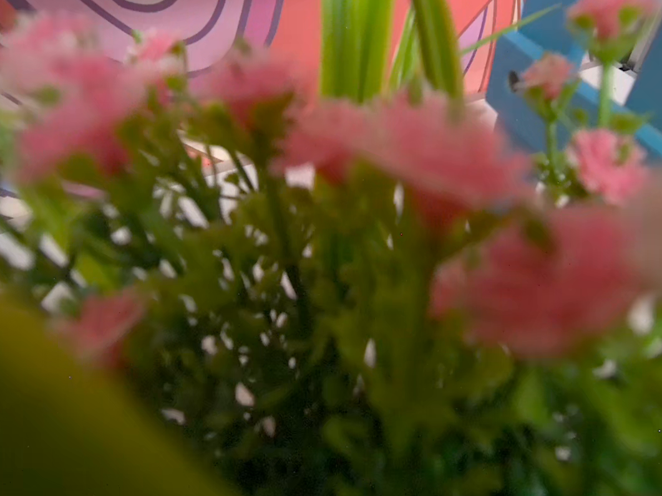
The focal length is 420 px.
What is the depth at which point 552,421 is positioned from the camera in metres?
0.059

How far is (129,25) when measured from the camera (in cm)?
26.9

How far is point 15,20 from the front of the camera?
9.92 inches

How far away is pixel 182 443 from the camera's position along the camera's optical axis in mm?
66

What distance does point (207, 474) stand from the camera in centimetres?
6.0

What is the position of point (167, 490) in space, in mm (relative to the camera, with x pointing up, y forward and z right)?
(-29, 59, -20)

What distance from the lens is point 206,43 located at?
0.947 feet

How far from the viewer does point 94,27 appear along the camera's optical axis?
0.264 m

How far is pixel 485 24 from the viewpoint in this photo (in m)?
0.338

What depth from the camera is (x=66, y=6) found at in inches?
10.00

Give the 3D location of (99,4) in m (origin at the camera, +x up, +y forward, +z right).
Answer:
(0.136, 0.258, -0.135)
